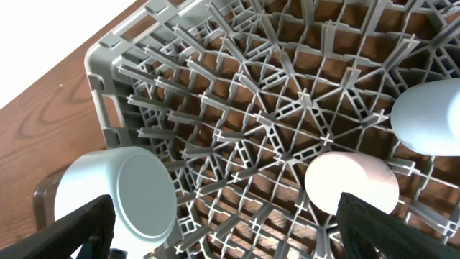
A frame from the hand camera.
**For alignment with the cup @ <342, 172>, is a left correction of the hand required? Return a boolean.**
False

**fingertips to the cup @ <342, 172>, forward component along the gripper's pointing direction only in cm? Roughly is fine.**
Roughly 10 cm

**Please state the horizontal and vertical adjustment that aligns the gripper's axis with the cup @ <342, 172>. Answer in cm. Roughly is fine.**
Right 10 cm, then down 5 cm

